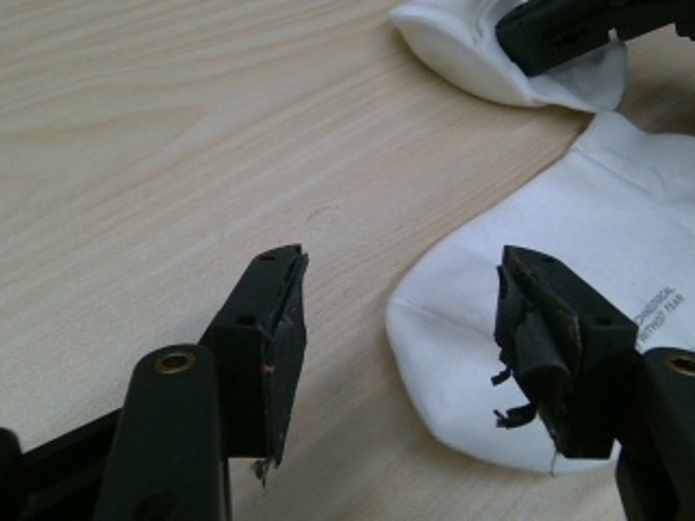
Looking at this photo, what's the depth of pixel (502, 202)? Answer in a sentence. The z-distance from the camera to pixel (502, 202) is 0.170 meters.
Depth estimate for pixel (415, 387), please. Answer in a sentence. Pixel (415, 387) is at a depth of 0.127 meters.
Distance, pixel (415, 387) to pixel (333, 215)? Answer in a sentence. Pixel (333, 215) lies at a distance from pixel (415, 387) of about 0.062 meters.
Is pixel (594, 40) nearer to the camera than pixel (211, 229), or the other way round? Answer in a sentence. Comparing how far pixel (211, 229) and pixel (594, 40) are from the camera, the nearer is pixel (211, 229).
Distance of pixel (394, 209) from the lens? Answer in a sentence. Pixel (394, 209) sits 0.163 meters from the camera.
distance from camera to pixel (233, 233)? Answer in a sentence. From the lens, pixel (233, 233) is about 0.148 meters away.
